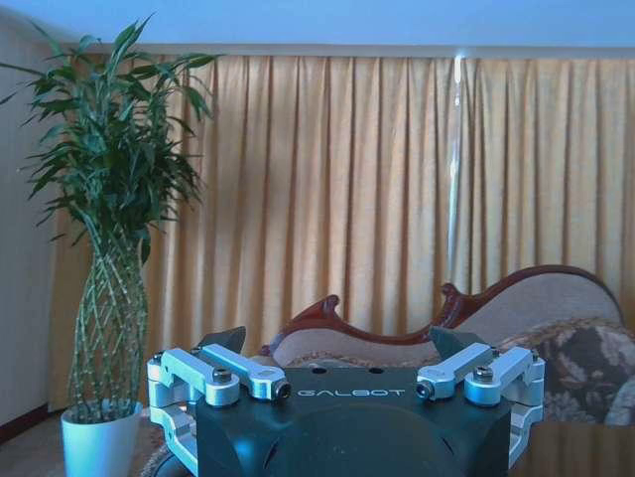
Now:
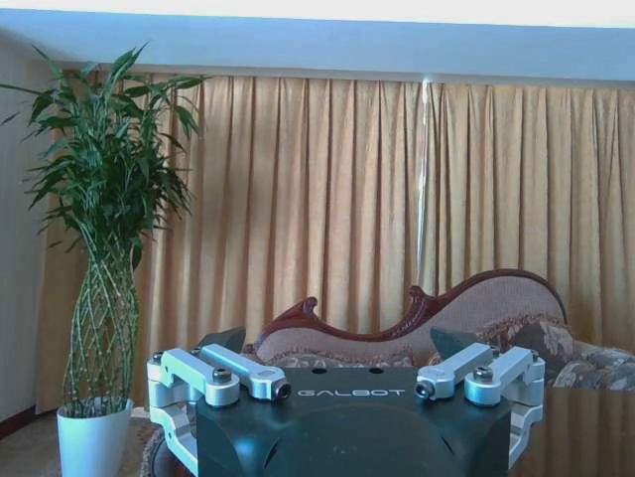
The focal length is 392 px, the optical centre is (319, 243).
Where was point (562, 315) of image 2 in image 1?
[619, 318]
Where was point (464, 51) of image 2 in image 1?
[507, 18]
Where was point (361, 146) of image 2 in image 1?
[387, 130]
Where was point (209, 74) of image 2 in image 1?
[223, 53]
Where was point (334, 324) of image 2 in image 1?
[358, 325]
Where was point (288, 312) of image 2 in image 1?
[307, 311]
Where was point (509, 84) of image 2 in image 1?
[553, 58]
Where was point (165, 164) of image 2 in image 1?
[174, 150]
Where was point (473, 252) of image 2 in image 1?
[511, 247]
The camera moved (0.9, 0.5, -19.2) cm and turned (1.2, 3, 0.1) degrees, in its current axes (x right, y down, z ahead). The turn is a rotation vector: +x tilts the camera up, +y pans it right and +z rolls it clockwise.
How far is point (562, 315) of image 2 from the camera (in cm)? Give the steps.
Same point in image 1: (619, 318)
Lens distortion: small
Corrected for the turn = (619, 318) rotated by (-1.2, -3, -0.1) degrees = (589, 323)
Parallax in x = 589 - 562 = 27 px
Pixels from centre = 589 - 319 = 270 px
Depth = (focal length · move right - pixels from centre · move ahead) / parallax = (392 · 0.9 - 270 · (-19.2)) / 27 = (352.8 - (-5184)) / 27 = 5536.8 / 27 = 205.1 cm
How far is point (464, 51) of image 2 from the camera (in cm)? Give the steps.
Same point in image 1: (507, 18)
Lens distortion: small
Corrected for the turn = (507, 18) rotated by (-1.2, -3, -0.1) degrees = (480, 33)
Parallax in y = 33 - 51 = -18 px
Pixels from centre = 33 - 243 = -210 px
Depth = (focal length · move down - pixels from centre · move ahead) / parallax = (392 · 0.5 - (-210) · (-19.2)) / (-18) = (196 - 4032) / (-18) = -3836 / (-18) = 213.1 cm
